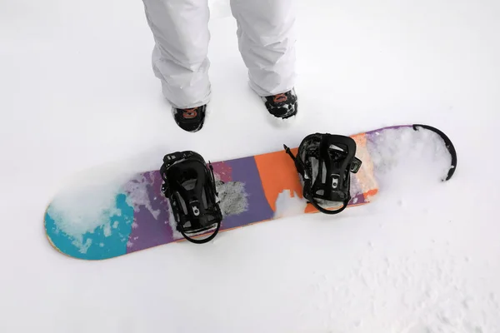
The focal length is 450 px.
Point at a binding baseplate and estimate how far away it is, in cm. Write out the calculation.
Pixel: (192, 194)
Endpoints: (178, 151), (206, 241)
Span in pixels = √((206 − 178)² + (241 − 151)²) = 94 px
Real span ≈ 31.4 cm
Distance from the camera = focal length × real span ÷ span in pixels = 450 × 31.4 ÷ 94 = 150.3 cm
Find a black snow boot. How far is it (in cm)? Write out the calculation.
Pixel: (282, 104)
Endpoints: (265, 104), (296, 104)
Span in pixels = 296 − 265 = 31 px
Real span ≈ 11.7 cm
Distance from the camera = focal length × real span ÷ span in pixels = 450 × 11.7 ÷ 31 = 169.8 cm
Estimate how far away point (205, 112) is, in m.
1.725
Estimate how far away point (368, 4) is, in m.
2.033
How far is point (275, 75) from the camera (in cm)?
157.2
